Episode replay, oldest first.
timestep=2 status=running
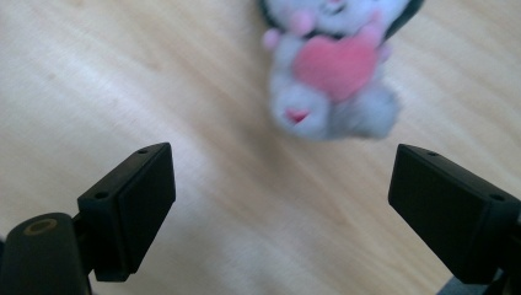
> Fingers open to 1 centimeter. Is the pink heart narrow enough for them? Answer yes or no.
no
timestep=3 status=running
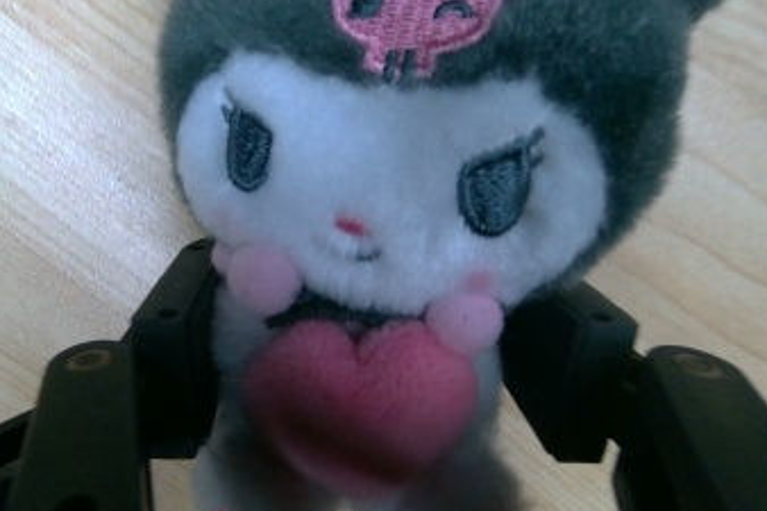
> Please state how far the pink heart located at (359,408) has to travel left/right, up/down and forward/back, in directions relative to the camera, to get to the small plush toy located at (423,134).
0.8 centimeters right, then 3.7 centimeters up, then 0.5 centimeters back
